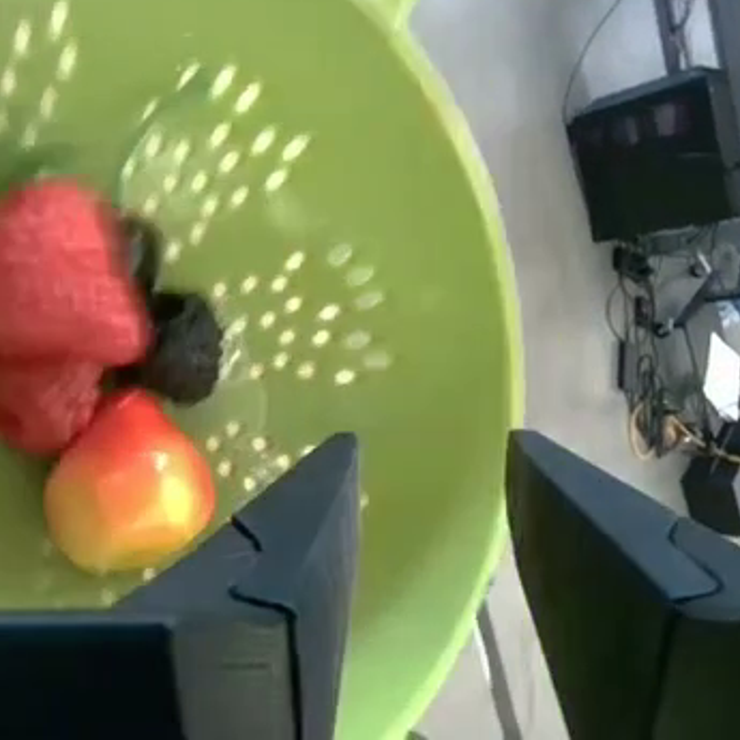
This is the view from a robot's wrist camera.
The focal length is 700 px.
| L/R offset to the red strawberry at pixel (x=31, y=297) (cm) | left by 7 |
